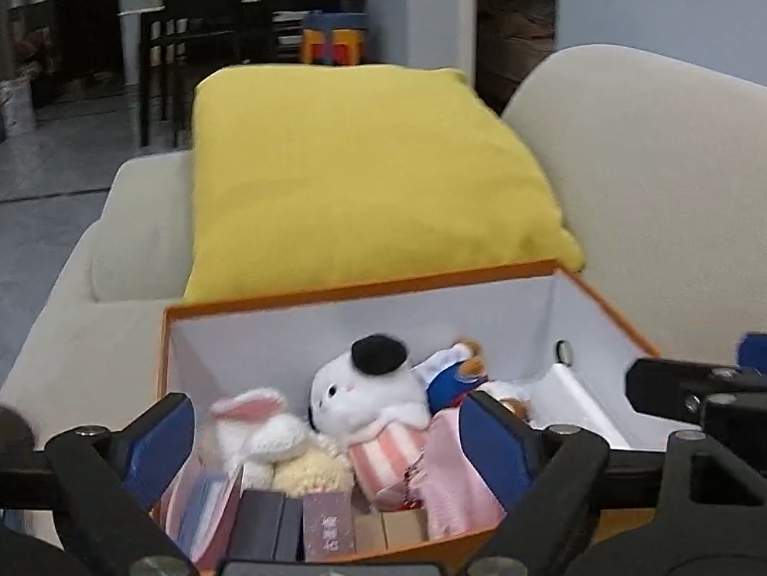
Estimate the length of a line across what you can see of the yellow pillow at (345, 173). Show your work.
Physical size ~ 40.5 cm
Opposite edges: (194, 186), (534, 157)
Apparent size = sqrt((534 - 194)**2 + (186 - 157)**2) = 341 px
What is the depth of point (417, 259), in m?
0.594
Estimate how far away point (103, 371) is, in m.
0.532
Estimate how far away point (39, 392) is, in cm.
50.7
